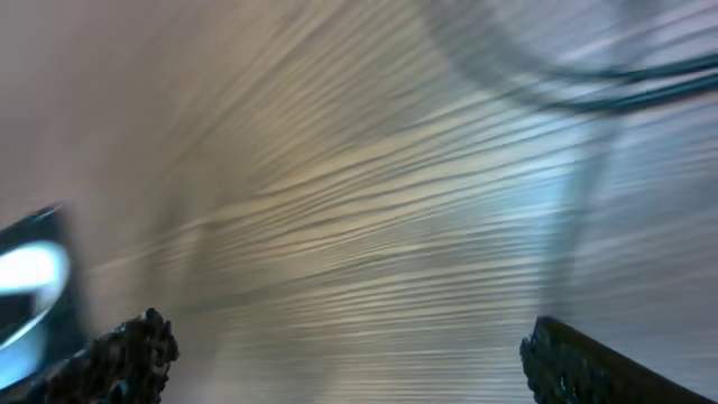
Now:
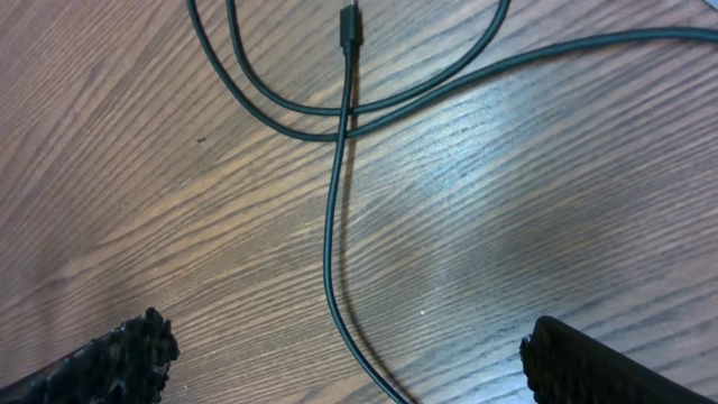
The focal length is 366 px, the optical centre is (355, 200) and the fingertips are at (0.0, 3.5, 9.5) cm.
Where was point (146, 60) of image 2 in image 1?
[351, 7]
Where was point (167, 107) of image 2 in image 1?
[365, 58]
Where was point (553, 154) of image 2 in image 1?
out of view
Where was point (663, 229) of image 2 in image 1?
out of view
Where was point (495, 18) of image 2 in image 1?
out of view
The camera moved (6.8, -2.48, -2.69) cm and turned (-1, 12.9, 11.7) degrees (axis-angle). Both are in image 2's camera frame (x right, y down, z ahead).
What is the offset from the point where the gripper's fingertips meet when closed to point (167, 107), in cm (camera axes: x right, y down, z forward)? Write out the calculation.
In image 1: (365, 58)
Lens distortion: small
Without the rotation = (365, 58) rotated by (1, -12.9, -11.7) degrees = (251, 56)
Disparity in x = 251 - 167 = 84 px
Pixels from centre = 251 - 355 = -104 px
Depth = (focal length * move right - pixels from centre * move ahead) / disparity = (366 * 6.8 - (-104) * (-2.69)) / 84 = (2488.8 - 279.76) / 84 = 2209.04 / 84 = 26.3 cm
Right of the camera ≈ -13.7 cm
Down from the camera ≈ -6.8 cm
Offset = (right, down, depth) - fingertips = (-13.7, -6.8, 26.3) - (0.0, 3.5, 9.5) = (-13.7, -10.3, 16.8) cm
Between the fingers? no
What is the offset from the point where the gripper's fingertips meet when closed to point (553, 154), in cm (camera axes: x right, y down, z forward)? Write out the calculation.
In image 1: out of view, so can't triangulate
Depth by eye ≈ 17.8 cm
Right of the camera = (x - centre x) * depth / focal length = (553 - 355) * 17.8 / 366 = 9.6 cm
Down from the camera = (y - centre y) * depth / focal length = (154 - 200) * 17.8 / 366 = -2.2 cm
Offset = (right, down, depth) - fingertips = (9.6, -2.2, 17.8) - (0.0, 3.5, 9.5) = (9.6, -5.7, 8.3) cm
Between the fingers? no
